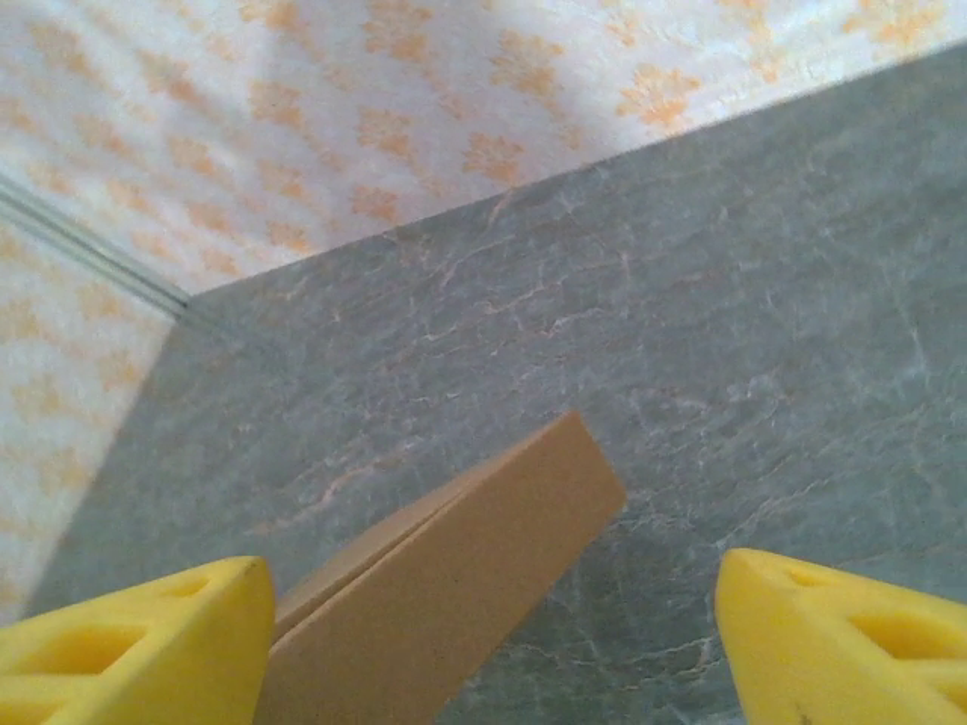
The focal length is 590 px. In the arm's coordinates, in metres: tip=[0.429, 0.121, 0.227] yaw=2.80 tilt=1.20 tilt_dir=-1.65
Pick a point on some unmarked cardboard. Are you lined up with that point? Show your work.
Unmarked cardboard: at (384, 633)
Where the gripper would land if lowered vertically: (792, 720)
Error right in the image: about -0.065 m
Error up in the image: about 0.009 m
Image right, in the arm's axes = (cos(yaw), sin(yaw)) = (cos(2.80), sin(2.80)) = (-0.942, 0.335)
Image up, in the arm's axes = (-sin(yaw), cos(yaw)) = (-0.335, -0.942)
Move = error right * image right + error up * image up = -0.065 * (-0.942, 0.335) + 0.009 * (-0.335, -0.942) = (0.058, -0.030) m
Target = tip + move = (0.429, 0.121) + (0.058, -0.030) = (0.487, 0.091) m
Distance to move = sqrt(0.058^2 + (-0.030)^2) = 0.065 m
Lined up (within 0.02 m)? 0.065 >= 0.02, so no
